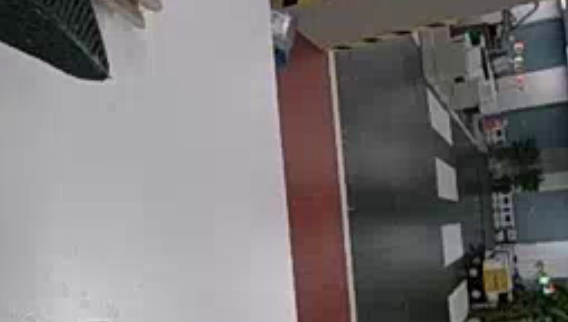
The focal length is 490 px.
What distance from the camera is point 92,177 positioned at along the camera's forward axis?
0.316m

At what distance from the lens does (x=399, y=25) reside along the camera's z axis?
277.0 centimetres

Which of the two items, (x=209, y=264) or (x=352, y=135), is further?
(x=352, y=135)

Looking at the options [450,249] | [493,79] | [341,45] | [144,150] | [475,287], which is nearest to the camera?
[144,150]

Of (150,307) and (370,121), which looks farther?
(370,121)

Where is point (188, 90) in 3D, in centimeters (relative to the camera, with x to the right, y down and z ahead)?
(-8.0, -5.9, 42.1)

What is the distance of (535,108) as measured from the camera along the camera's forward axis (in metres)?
13.434

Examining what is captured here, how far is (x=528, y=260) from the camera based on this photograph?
1371.7cm

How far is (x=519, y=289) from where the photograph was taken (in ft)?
28.563

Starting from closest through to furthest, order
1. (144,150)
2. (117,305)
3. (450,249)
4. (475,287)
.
(117,305)
(144,150)
(450,249)
(475,287)

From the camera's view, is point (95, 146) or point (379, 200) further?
point (379, 200)

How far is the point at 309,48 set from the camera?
2954mm

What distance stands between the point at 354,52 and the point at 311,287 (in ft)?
6.615

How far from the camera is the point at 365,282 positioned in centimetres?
332.6

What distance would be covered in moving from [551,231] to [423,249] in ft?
34.112

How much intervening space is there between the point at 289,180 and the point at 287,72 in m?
0.583

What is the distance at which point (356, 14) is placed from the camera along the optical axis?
2.597 metres

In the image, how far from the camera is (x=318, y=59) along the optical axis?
3063mm

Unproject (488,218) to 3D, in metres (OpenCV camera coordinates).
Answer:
(5.661, 1.579, 13.128)

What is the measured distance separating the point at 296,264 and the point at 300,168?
0.523 metres

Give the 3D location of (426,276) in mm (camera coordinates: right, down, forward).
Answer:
(1566, 1272, 5219)

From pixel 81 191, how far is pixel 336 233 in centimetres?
271.1

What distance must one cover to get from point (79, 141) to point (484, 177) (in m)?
13.717
